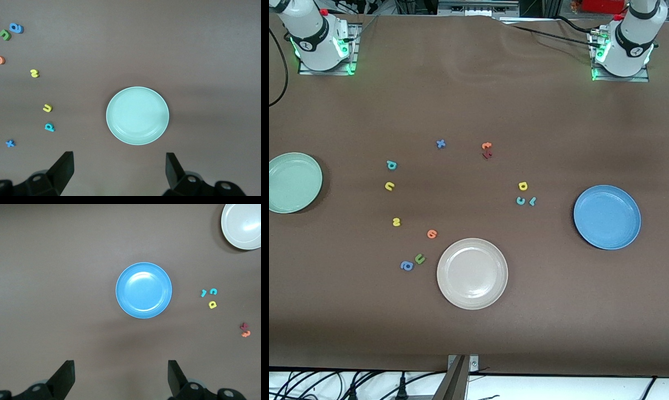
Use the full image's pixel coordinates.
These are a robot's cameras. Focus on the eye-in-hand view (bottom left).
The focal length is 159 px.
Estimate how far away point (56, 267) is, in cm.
57.0
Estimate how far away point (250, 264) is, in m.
0.563
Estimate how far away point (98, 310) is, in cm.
59.1
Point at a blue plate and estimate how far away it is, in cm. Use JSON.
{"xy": [143, 289], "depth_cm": 57.1}
